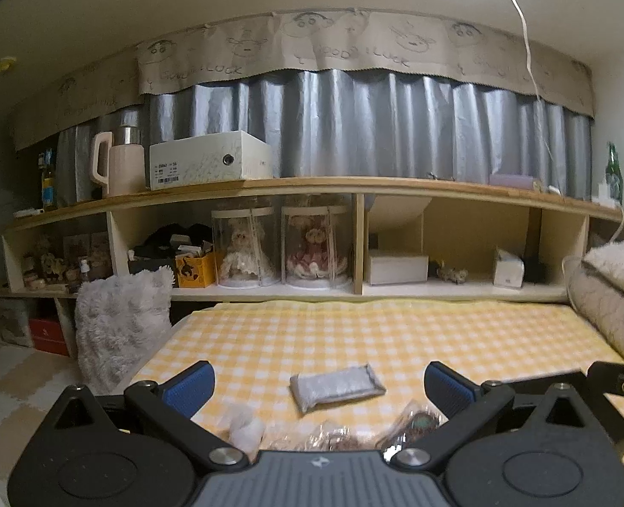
Input: So which is further, the white cotton wad at (244, 426) or the grey flat packet at (336, 387)?
Output: grey flat packet
Input: Using depth, how far is pixel (161, 65) from the fluffy grey cushion at (120, 320)? Report lengths in millimetres.
Output: 930
Input: please estimate depth for the fluffy grey cushion at (120, 320)
Report lengths in millimetres.
Output: 686
Input: farther from camera: pixel (436, 231) or pixel (290, 316)?
Output: pixel (436, 231)
Input: The yellow checked bedspread at (363, 333) and pixel (298, 70): how much farther off is the second one? Report lengths in millimetres.
Output: 310
Input: Depth reading at pixel (453, 170)? Report lengths in millimetres.
Output: 1002
Input: Compute the depth of pixel (216, 268) in camera coordinates. Report lengths in millimetres.
Output: 885
